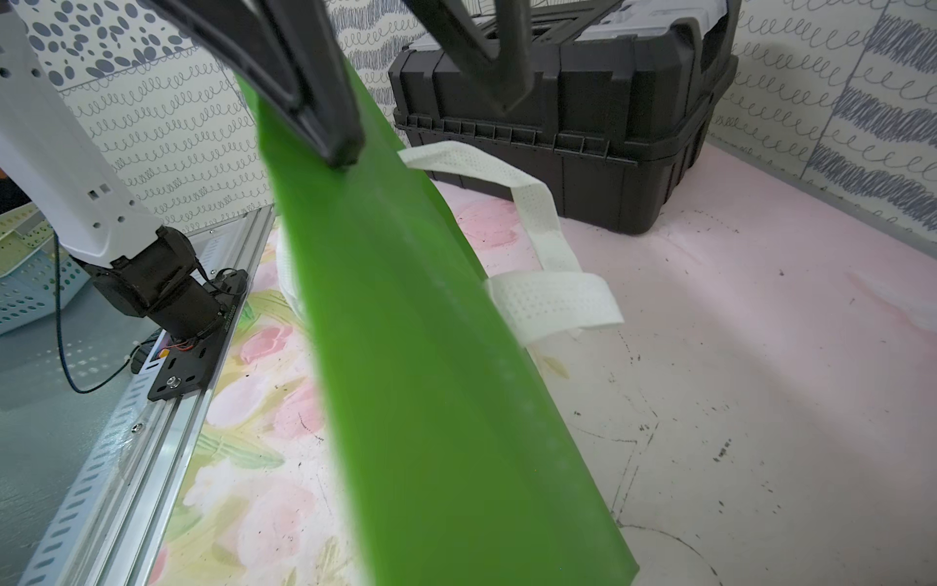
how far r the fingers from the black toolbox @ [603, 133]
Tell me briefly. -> The black toolbox @ [603, 133] lies roughly 12.7 inches from the fingertips.
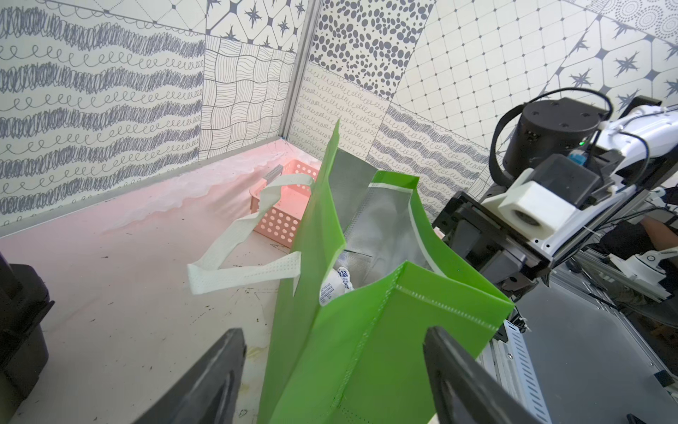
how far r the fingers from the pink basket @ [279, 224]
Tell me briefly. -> The pink basket @ [279, 224] lies roughly 14.8 inches from the fingertips.
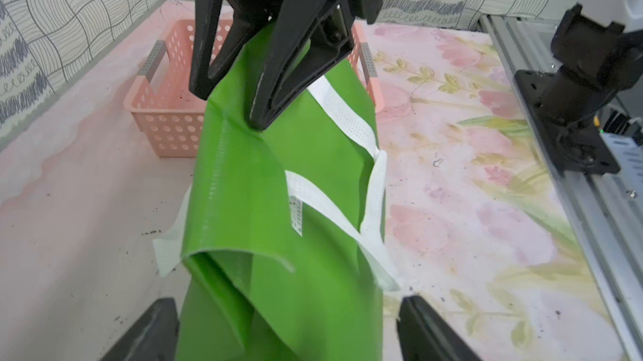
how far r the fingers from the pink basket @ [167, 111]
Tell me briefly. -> The pink basket @ [167, 111] lies roughly 11.7 inches from the fingertips.
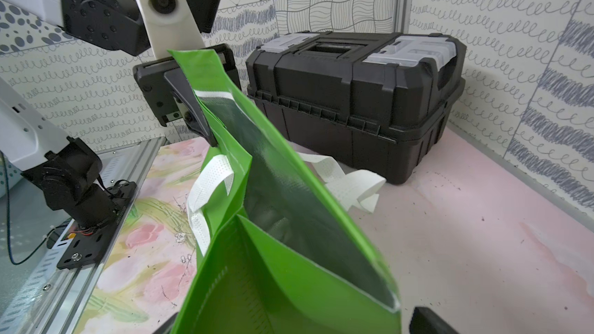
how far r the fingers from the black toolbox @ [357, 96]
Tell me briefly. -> The black toolbox @ [357, 96] lies roughly 13.3 inches from the fingertips.
